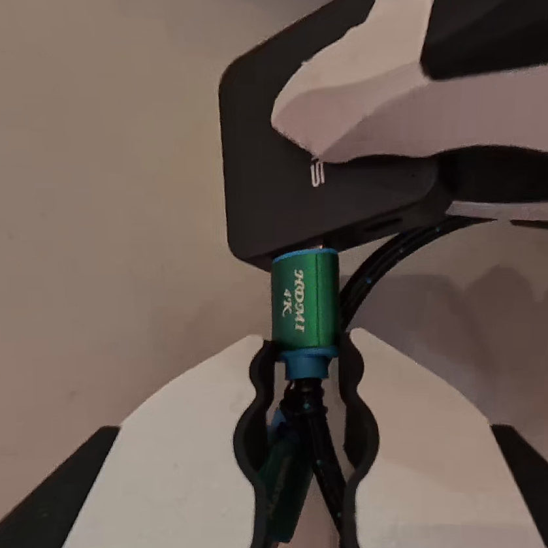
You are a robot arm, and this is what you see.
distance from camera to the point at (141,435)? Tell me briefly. Around 0.089 m.
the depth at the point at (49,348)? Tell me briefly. It's roughly 0.275 m from the lens.
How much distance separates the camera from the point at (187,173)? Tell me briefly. That's 0.284 m.
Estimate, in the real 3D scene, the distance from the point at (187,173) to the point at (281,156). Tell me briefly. Just about 0.149 m.
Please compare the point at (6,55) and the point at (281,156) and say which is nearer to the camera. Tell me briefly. Pretty sure it's the point at (281,156).
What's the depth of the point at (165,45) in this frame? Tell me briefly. The camera is 0.301 m from the point at (165,45).
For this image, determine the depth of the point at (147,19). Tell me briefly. 0.305 m from the camera.
